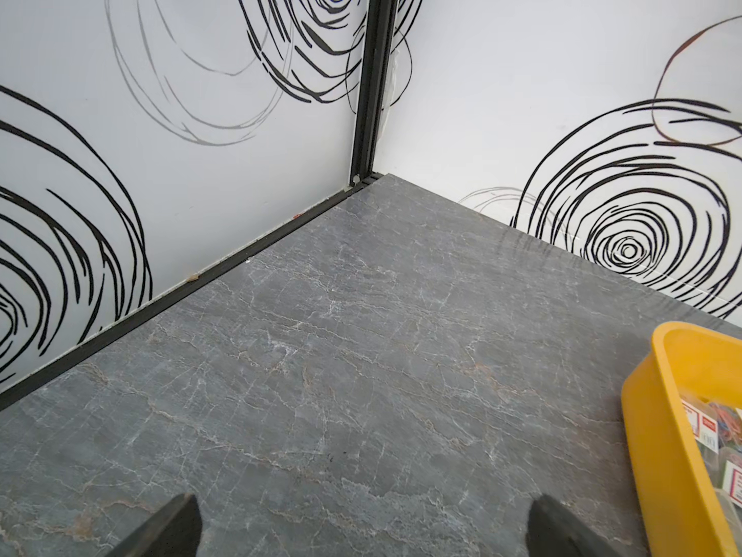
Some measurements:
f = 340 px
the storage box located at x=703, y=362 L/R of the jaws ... Right.
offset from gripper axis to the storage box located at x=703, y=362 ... Right 29.7 centimeters, down 8.5 centimeters.
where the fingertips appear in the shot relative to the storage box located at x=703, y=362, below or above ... Below.
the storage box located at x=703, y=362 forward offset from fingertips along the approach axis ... 18.6 centimeters.
